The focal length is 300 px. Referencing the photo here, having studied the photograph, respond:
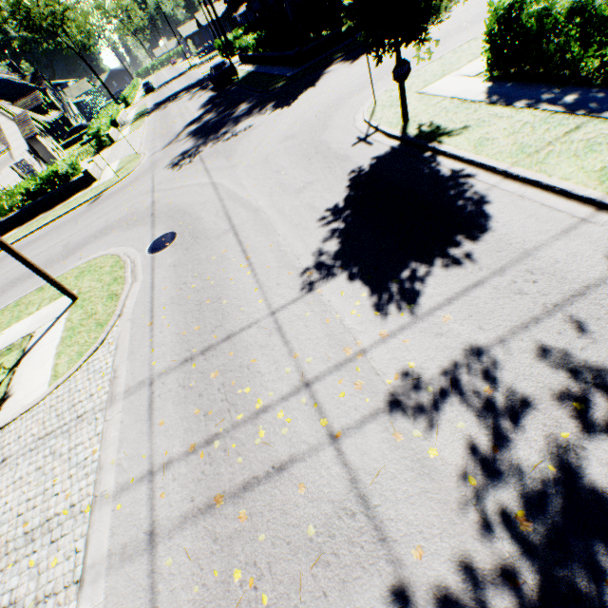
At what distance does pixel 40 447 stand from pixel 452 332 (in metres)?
7.64

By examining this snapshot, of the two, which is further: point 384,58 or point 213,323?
point 384,58

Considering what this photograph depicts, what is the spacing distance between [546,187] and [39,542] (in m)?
10.00

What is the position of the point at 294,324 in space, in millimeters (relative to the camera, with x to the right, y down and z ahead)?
(-181, 371, 5520)

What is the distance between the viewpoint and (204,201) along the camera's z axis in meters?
11.0

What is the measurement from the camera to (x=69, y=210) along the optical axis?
58.3ft

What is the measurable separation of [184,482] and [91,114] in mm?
85185

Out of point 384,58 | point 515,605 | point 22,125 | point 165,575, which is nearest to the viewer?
point 515,605

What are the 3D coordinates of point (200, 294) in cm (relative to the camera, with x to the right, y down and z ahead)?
(-246, -24, 725)

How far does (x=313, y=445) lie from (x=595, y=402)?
3.18 m

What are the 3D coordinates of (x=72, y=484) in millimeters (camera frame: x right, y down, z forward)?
(-3790, 2949, 4980)

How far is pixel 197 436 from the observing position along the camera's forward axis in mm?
4719

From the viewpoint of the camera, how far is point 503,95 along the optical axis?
797 centimetres

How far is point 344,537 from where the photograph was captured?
3256mm

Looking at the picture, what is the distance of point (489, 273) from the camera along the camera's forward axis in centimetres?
474

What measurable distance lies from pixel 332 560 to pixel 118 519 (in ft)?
10.4

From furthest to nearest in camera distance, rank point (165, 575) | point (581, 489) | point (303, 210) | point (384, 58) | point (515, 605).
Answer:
point (384, 58) > point (303, 210) > point (165, 575) > point (581, 489) > point (515, 605)

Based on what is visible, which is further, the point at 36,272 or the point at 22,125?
the point at 22,125

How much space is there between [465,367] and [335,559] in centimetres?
267

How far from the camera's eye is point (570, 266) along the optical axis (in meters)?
4.33

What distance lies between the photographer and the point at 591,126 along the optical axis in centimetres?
592

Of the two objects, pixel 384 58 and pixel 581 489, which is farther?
pixel 384 58

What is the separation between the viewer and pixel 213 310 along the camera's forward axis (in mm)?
6668
